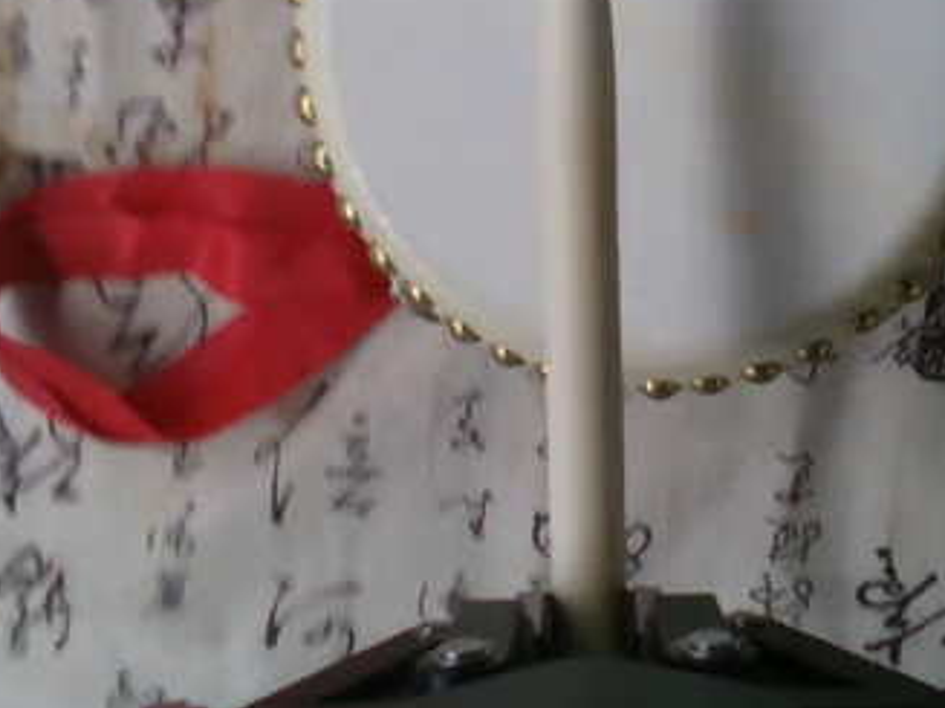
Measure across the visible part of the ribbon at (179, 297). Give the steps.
True size: about 8.6 cm
Opposite edges: (117, 173), (239, 416)
Size in pixels = sqrt((239 - 117)^2 + (416 - 173)^2) = 272 px
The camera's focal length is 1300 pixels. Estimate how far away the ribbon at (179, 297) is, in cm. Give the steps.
Distance = focal length * true size / size in pixels = 1300 * 8.6 / 272 = 41.1 cm
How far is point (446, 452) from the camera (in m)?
0.426
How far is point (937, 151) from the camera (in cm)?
27.4
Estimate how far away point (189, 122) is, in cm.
41.3
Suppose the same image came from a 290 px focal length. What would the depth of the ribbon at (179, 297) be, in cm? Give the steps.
Distance = focal length * true size / size in pixels = 290 * 8.6 / 272 = 9.2 cm
